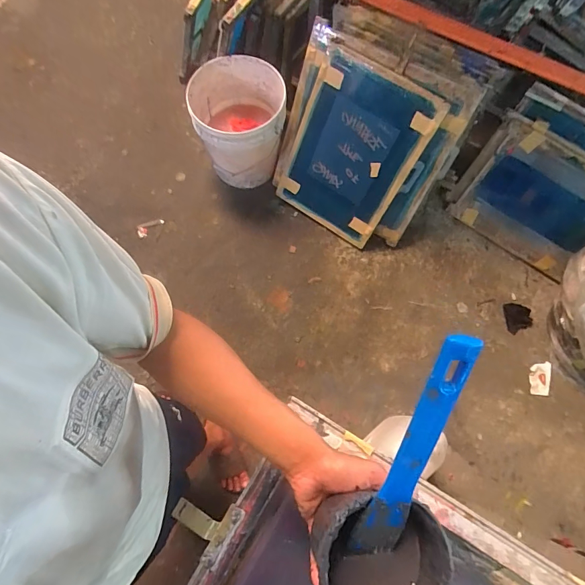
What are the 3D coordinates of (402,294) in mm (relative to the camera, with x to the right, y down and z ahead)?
(425, 7, 1458)

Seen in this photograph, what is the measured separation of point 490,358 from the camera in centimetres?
134.7

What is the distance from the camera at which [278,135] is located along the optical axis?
1.32m

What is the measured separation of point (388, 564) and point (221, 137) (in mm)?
1183

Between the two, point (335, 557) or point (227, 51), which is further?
point (227, 51)

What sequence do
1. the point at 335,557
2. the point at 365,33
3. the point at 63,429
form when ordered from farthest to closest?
the point at 365,33 → the point at 335,557 → the point at 63,429

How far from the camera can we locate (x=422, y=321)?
1426 millimetres

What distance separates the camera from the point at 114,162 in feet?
5.20

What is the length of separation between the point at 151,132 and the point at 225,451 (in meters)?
1.29

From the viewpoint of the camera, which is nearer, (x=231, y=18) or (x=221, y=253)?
(x=231, y=18)

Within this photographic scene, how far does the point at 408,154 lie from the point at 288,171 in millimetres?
453

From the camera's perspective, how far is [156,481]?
1.816ft

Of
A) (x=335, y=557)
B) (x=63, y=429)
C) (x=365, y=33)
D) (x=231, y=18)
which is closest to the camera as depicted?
(x=63, y=429)

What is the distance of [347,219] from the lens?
1438 millimetres

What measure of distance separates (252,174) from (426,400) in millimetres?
1305

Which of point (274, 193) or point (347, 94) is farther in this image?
point (274, 193)

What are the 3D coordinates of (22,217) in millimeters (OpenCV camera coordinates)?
(-157, -44, 219)

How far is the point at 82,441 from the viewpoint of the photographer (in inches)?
11.53

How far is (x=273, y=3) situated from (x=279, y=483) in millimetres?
1442

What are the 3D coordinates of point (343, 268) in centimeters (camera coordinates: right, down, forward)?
(19.5, -9.4, 144.9)

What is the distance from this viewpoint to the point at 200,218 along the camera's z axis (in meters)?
1.50

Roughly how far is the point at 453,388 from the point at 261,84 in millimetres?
1366

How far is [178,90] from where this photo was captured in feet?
5.15
